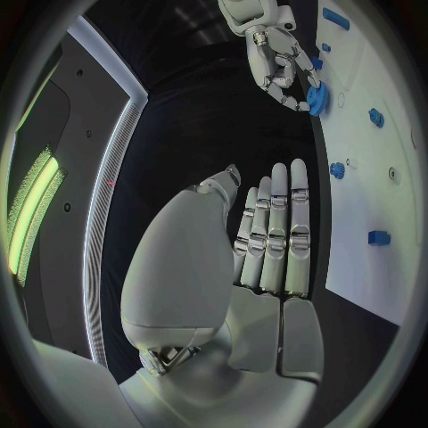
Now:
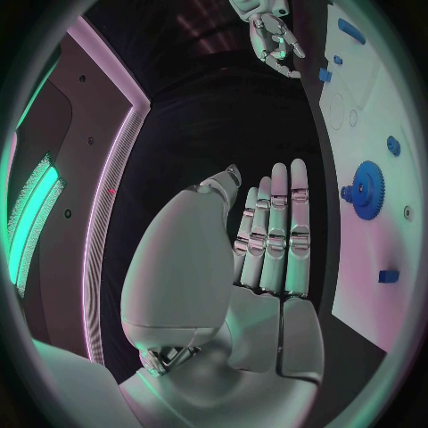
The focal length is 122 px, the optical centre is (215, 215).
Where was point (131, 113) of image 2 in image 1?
[128, 105]
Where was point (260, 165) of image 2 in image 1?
[256, 154]
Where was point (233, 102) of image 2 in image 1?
[230, 93]
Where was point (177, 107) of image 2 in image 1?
[175, 98]
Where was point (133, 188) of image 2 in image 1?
[131, 179]
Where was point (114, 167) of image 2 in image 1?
[112, 159]
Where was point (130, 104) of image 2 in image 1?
[128, 96]
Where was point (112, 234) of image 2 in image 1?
[111, 225]
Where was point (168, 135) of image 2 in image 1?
[166, 126]
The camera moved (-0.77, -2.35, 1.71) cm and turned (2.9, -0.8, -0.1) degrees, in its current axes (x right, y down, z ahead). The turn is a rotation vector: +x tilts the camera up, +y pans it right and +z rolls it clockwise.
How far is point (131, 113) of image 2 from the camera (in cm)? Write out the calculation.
Match in image 1: (128, 105)
Lens distortion: too large to triangulate
Depth: about 121.9 cm
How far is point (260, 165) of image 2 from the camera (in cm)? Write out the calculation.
Match in image 1: (256, 154)
Lens distortion: too large to triangulate
Depth: about 64.6 cm
